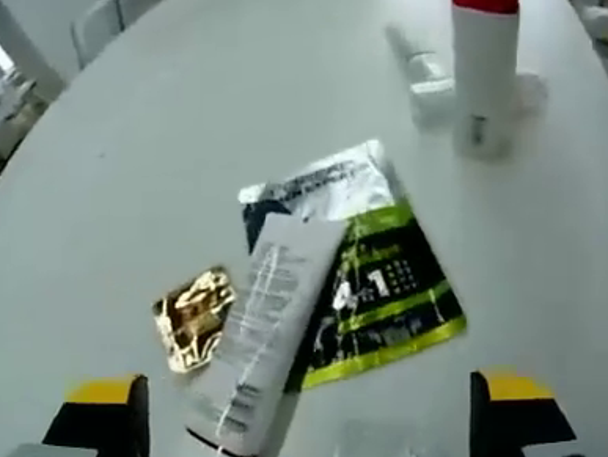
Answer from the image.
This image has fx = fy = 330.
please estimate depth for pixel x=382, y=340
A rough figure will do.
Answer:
18 centimetres
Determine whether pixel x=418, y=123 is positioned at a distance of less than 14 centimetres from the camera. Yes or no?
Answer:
no
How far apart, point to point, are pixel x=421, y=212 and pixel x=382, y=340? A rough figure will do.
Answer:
9 centimetres
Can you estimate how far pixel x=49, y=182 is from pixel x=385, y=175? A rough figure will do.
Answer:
51 centimetres
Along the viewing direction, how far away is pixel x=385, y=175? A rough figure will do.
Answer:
24 centimetres
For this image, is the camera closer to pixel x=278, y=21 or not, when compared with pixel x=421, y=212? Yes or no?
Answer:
no
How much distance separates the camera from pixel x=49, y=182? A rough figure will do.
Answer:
42 centimetres
